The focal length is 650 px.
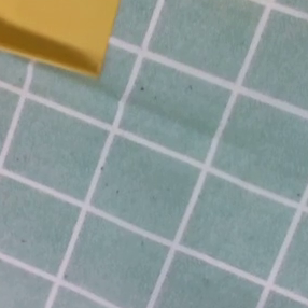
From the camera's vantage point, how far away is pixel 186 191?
0.311m

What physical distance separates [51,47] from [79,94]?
0.026m

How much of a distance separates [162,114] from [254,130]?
1.77 inches

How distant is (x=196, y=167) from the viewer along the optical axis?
1.015ft

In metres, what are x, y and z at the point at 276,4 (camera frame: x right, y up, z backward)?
(0.056, 0.068, -0.298)

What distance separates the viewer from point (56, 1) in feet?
1.052

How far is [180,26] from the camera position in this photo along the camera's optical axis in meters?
0.308

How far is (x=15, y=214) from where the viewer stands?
33.0cm

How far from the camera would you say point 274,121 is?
300mm

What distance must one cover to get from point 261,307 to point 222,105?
9.7cm

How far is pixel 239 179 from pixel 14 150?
0.113m

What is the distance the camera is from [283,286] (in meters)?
0.303

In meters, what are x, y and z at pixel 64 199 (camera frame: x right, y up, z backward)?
(-0.044, -0.023, -0.324)

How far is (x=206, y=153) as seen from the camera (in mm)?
308

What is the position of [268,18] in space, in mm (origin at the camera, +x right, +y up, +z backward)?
(53, 62, -299)

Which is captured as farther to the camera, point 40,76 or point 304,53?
point 40,76

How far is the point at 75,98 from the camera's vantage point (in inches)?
12.63

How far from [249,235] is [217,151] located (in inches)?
1.67

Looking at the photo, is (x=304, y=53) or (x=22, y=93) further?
(x=22, y=93)
